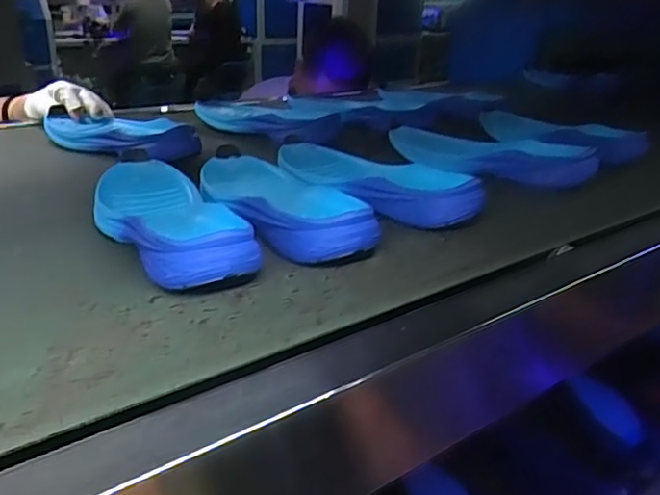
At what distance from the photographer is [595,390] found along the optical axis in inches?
42.48

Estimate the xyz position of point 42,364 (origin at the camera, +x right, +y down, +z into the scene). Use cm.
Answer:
(-16.9, 6.9, 35.8)

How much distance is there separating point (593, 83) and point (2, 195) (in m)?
1.28

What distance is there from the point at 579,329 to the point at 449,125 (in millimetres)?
486

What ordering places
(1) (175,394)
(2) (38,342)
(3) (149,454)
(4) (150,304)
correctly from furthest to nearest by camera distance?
(4) (150,304) > (2) (38,342) > (1) (175,394) > (3) (149,454)

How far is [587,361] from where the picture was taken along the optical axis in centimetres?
118.0

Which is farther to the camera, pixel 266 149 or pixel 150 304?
pixel 266 149

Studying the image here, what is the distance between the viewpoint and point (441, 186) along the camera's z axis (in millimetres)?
610

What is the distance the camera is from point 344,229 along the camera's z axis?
48.1 centimetres

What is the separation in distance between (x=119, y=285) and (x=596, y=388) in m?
0.91

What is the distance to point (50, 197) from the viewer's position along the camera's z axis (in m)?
0.64

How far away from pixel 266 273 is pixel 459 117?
665mm

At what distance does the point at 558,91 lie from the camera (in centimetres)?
157.2

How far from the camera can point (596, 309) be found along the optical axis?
116.7cm

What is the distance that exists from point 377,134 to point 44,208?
0.51 metres

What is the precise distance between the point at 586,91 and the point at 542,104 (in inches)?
7.65

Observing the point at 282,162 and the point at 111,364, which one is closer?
the point at 111,364

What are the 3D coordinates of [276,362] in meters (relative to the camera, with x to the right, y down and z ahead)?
(-0.032, 0.070, 0.369)

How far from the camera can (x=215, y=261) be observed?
434 millimetres

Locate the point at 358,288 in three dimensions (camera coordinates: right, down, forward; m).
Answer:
(0.022, 0.031, 0.469)

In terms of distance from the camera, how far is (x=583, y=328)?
1175 mm

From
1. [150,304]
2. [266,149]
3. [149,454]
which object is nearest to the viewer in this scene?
[149,454]
